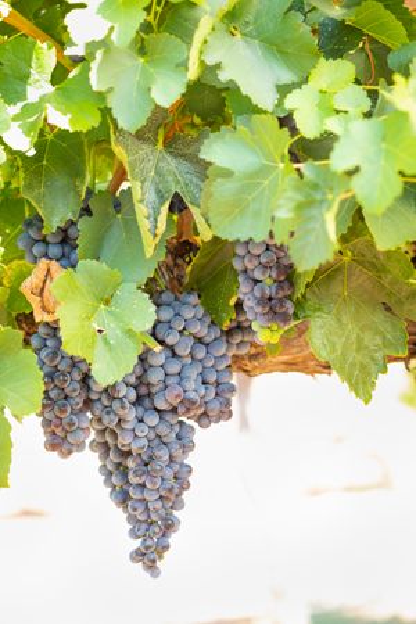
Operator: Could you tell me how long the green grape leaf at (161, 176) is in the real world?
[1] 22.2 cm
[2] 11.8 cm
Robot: 2
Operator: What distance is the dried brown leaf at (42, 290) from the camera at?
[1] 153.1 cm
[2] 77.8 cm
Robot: 1
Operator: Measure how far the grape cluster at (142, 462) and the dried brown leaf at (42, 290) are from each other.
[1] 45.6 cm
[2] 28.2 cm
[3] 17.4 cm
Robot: 3
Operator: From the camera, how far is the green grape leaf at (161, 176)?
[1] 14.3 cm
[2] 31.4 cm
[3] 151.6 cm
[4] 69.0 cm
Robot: 3
